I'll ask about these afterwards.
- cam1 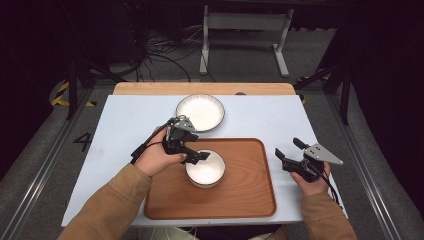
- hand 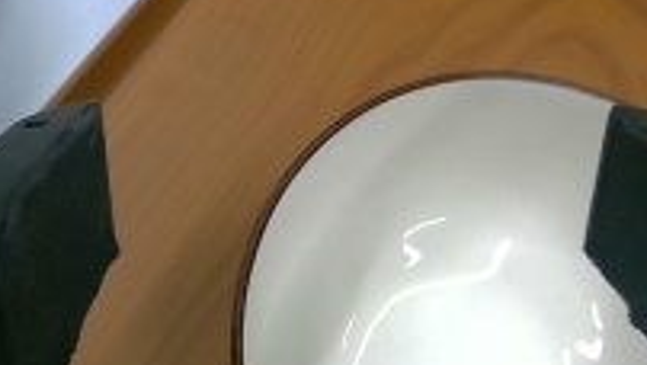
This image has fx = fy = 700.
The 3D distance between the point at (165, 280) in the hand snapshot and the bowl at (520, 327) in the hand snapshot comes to 10 centimetres.
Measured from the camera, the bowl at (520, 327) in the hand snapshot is 18 centimetres away.
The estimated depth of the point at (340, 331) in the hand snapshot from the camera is 17 centimetres.
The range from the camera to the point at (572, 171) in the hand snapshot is 17 centimetres.
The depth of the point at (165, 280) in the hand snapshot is 19 centimetres.
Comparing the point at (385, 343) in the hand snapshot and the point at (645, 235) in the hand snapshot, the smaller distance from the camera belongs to the point at (645, 235) in the hand snapshot.
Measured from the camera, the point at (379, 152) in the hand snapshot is 16 centimetres away.
